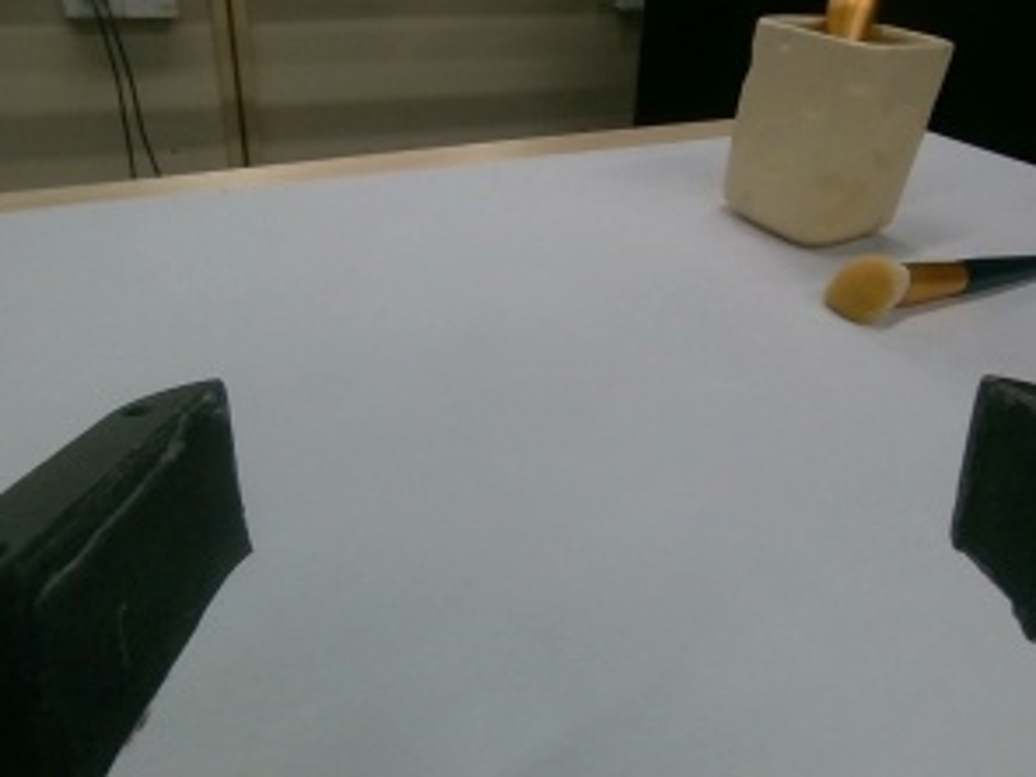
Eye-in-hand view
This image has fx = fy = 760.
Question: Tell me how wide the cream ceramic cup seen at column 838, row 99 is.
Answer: About 0.095 meters.

